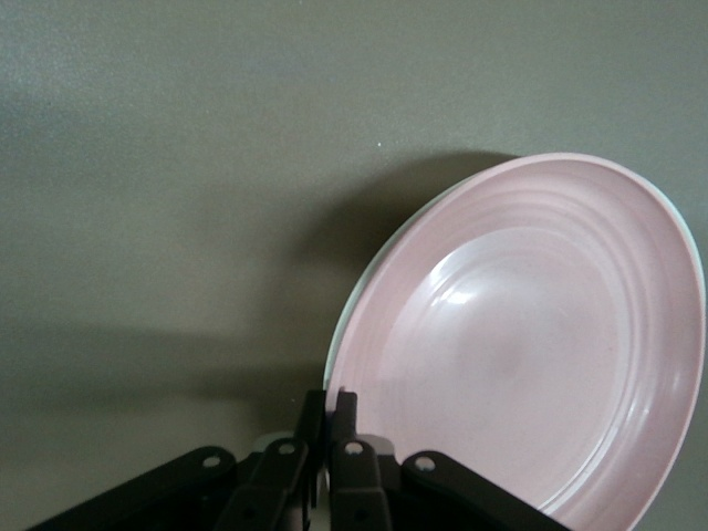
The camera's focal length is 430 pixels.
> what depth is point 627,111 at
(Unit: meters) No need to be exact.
About 0.20 m.
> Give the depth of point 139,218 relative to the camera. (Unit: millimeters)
About 157 mm.
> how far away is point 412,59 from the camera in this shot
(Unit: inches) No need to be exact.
About 7 in.
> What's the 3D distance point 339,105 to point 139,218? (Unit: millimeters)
About 86 mm.
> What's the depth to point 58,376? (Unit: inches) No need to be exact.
About 6 in.
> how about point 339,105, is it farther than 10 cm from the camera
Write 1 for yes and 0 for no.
1
